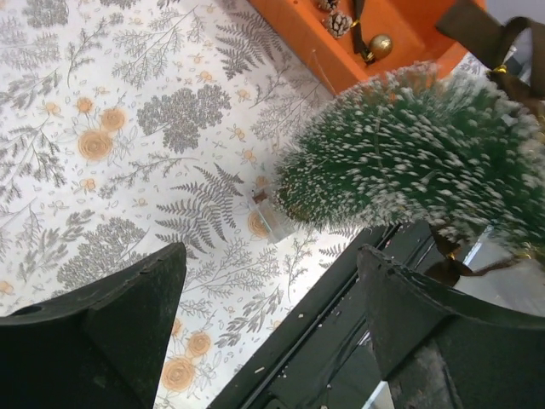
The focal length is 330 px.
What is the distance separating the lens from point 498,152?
122 mm

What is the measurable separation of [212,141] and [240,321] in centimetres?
24.7

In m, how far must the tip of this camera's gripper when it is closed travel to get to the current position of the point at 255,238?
0.308

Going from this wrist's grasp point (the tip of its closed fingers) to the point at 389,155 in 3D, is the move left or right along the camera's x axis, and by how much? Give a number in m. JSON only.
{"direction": "right", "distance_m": 0.056}

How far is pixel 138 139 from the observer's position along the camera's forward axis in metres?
0.436

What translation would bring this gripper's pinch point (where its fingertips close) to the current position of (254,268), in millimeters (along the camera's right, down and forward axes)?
(-24, 63, 298)

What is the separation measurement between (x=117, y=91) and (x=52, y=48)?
9.6cm

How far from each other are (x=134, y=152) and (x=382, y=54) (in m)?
0.412

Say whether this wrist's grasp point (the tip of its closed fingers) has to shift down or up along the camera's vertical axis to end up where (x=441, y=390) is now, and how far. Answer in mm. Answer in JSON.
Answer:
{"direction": "down", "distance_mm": 22}

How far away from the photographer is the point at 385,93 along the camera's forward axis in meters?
0.167

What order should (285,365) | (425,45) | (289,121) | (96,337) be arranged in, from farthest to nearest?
(425,45)
(289,121)
(285,365)
(96,337)

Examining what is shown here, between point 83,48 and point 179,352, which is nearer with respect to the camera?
point 179,352

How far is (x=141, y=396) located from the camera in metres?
0.100

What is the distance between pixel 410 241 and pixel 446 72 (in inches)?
9.88

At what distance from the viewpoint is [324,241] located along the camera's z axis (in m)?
0.481

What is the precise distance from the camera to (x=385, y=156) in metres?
0.156

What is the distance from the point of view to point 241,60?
0.497 m

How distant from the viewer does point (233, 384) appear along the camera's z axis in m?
0.419

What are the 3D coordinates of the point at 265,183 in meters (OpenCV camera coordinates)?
(-0.012, -0.034, 0.473)

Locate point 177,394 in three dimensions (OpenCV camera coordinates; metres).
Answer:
(-0.116, 0.224, 0.396)

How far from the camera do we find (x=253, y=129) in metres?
0.482

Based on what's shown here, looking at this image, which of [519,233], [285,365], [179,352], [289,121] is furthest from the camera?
[289,121]

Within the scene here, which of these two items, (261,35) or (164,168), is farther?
(261,35)

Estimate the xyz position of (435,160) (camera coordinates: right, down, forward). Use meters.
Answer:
(0.066, -0.019, 0.135)

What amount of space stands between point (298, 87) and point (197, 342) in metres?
0.392

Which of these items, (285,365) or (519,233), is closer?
(519,233)

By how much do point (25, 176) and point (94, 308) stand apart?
0.414 metres
